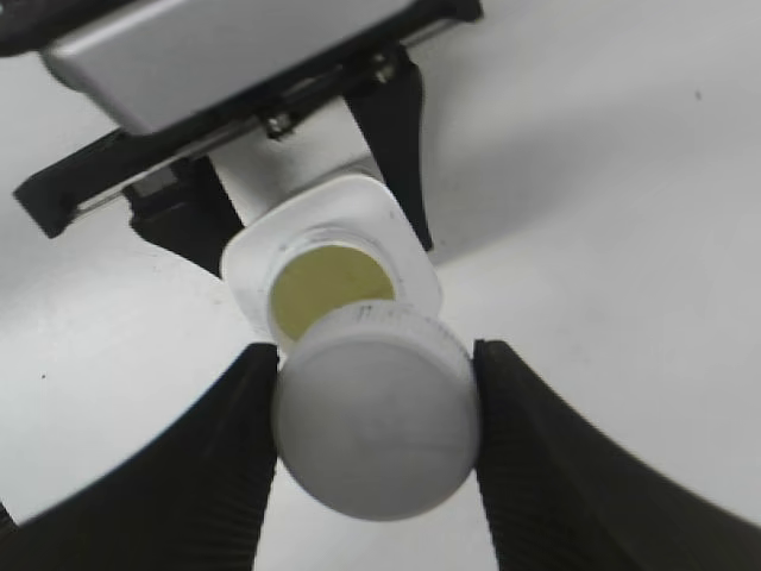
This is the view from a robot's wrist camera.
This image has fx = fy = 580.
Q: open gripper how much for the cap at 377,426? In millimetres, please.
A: 37 millimetres
